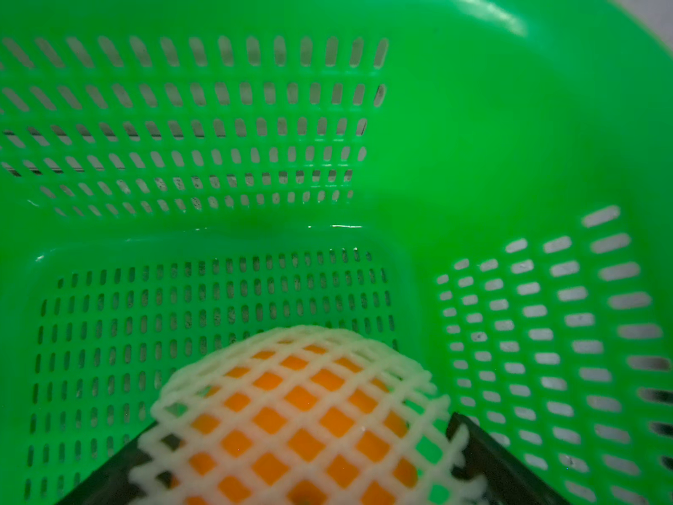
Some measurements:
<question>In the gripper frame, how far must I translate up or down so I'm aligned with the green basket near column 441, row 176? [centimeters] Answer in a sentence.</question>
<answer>You'd move 6.7 cm up.</answer>
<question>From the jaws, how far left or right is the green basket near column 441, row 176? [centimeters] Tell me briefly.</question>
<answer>4.7 cm right, approximately.</answer>
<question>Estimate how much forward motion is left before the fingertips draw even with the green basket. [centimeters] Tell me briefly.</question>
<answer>Around 4.6 cm forward.</answer>
